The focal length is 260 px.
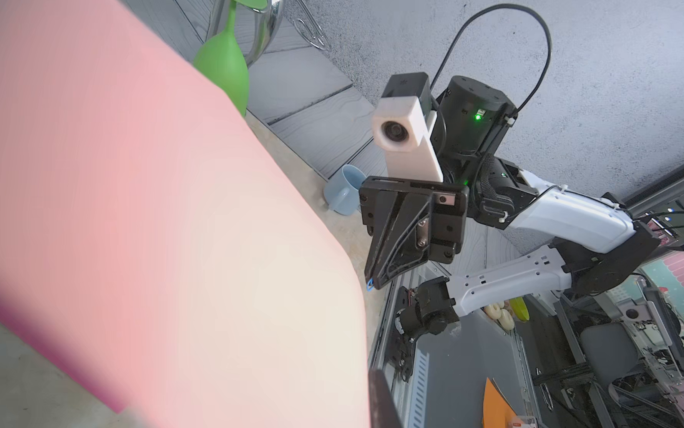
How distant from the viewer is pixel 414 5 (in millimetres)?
561

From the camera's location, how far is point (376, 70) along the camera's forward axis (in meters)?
0.64

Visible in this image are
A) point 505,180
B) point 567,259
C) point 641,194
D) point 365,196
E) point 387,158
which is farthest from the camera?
point 641,194

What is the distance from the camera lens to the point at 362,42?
24.54 inches

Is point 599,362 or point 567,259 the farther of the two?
point 599,362

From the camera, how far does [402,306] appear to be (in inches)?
23.43

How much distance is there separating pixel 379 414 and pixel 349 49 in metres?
0.71

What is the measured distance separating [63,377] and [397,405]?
45.1 centimetres

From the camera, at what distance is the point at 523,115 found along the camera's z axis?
0.58 meters

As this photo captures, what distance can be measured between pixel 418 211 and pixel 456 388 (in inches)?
21.96

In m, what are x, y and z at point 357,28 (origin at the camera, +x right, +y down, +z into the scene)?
(0.038, -0.394, 0.614)

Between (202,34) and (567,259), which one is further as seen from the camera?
(202,34)

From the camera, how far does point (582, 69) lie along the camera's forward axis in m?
0.51

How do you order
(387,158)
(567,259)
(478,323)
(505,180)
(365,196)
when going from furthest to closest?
1. (478,323)
2. (567,259)
3. (505,180)
4. (365,196)
5. (387,158)

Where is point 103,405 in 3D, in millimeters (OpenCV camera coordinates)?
(-241, 182, 268)

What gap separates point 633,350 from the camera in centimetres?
125.6

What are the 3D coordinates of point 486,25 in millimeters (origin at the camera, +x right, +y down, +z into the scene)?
(298, -361, 533)

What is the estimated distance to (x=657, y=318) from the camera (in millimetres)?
463

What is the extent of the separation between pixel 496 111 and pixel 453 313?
1.215 feet

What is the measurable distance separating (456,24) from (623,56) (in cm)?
32.3

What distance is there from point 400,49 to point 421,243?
54.2 centimetres

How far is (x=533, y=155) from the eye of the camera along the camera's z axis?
1.999 feet

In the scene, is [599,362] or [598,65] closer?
[598,65]
